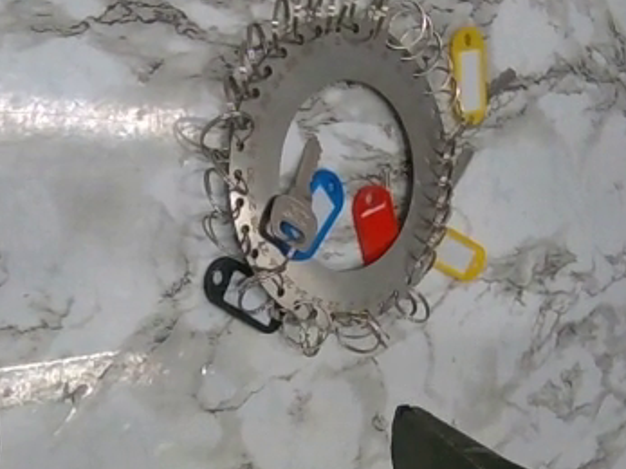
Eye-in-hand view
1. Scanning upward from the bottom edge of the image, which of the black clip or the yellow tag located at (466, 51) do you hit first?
the black clip
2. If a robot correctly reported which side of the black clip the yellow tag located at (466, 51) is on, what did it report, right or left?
right
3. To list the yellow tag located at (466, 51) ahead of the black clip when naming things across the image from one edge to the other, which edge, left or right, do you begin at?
right
